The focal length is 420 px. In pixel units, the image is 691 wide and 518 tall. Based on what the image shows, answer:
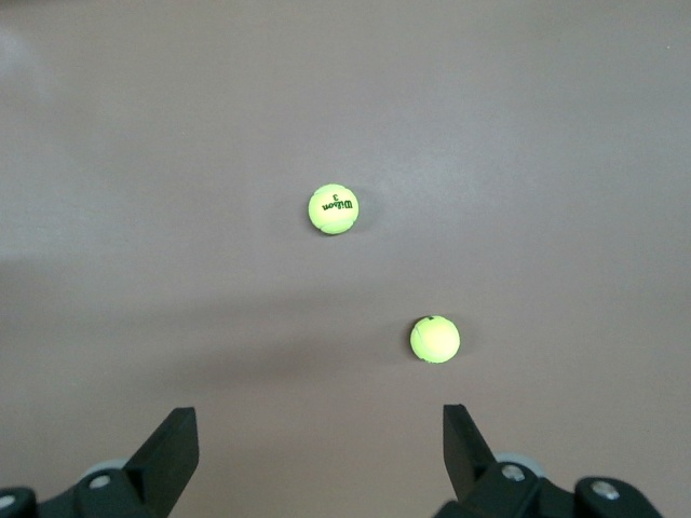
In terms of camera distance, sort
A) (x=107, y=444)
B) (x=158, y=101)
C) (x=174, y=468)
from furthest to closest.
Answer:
(x=107, y=444), (x=158, y=101), (x=174, y=468)

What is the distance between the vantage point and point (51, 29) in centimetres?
59.0

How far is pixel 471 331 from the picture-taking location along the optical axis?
63.1 cm

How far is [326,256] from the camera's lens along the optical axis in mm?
619

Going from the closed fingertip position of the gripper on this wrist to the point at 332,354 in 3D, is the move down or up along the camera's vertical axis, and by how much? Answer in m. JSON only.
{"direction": "down", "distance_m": 0.082}

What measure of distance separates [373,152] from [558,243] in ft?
1.010

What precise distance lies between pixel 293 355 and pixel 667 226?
23.39 inches

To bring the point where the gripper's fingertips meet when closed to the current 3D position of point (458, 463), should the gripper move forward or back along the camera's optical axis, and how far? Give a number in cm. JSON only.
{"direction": "back", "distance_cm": 3.4}

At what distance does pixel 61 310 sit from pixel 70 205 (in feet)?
0.517

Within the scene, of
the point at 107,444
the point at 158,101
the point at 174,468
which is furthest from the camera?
the point at 107,444

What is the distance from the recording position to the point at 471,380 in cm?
63.7

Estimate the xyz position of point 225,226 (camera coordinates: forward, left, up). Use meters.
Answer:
(0.614, 0.181, 0.051)

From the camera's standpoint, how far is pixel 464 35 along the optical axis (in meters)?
0.596

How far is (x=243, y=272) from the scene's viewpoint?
24.39 inches

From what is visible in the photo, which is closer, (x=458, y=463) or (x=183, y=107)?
(x=458, y=463)

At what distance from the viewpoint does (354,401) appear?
63.8 centimetres

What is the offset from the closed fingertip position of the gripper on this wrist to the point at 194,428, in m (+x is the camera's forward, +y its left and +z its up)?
(-0.010, 0.046, -0.003)

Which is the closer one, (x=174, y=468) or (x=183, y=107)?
(x=174, y=468)

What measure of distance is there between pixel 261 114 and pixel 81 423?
54.4cm

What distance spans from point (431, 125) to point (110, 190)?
1.569 ft

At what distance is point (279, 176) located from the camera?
24.01 inches

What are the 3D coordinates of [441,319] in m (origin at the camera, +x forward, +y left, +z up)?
(0.591, -0.131, -0.084)

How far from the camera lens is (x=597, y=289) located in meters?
0.627

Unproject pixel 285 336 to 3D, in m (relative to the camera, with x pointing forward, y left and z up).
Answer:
(0.628, 0.094, -0.113)

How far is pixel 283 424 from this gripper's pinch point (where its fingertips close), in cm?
52.1

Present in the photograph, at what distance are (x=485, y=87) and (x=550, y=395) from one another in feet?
1.555
